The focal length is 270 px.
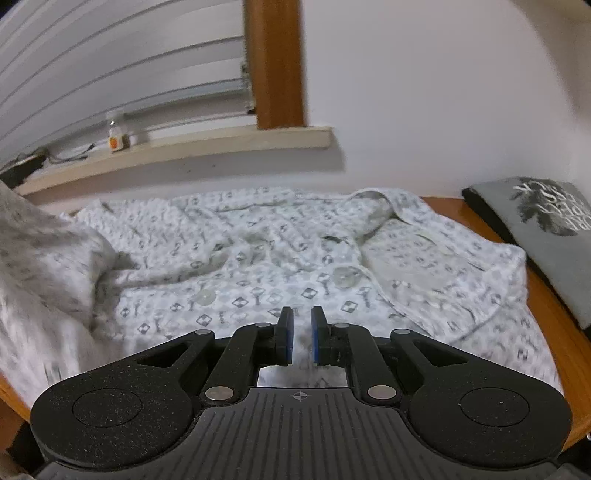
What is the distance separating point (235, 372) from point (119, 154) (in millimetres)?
496

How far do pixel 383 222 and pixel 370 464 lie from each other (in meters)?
0.31

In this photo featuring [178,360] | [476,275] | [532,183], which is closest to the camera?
[178,360]

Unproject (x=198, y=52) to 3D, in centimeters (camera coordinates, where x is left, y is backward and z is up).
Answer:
(19.2, -39.0, 36.3)

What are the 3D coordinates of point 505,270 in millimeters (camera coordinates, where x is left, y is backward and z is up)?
(-173, -189, -18)

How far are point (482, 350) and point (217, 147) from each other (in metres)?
0.41

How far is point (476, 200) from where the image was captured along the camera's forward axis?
1.248 feet

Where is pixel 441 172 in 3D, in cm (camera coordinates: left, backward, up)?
(-23.8, -41.8, 13.0)

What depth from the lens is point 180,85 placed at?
1.381 ft

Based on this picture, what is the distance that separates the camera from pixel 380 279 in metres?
0.22

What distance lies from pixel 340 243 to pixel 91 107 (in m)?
0.62

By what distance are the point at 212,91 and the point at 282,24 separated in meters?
0.19

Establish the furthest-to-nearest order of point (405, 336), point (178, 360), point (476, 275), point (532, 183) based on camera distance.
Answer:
1. point (532, 183)
2. point (476, 275)
3. point (405, 336)
4. point (178, 360)

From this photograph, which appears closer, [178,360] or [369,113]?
[178,360]

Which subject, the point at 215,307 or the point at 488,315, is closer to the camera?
the point at 488,315

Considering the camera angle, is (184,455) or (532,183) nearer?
(184,455)

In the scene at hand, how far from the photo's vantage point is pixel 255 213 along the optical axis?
349mm

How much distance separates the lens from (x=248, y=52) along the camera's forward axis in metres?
0.36

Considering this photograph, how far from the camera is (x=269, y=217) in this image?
0.33 meters

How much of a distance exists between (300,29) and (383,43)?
0.414ft

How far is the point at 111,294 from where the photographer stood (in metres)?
0.22

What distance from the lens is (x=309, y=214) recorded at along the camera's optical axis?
34.7 cm

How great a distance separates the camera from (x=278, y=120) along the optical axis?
0.38 metres
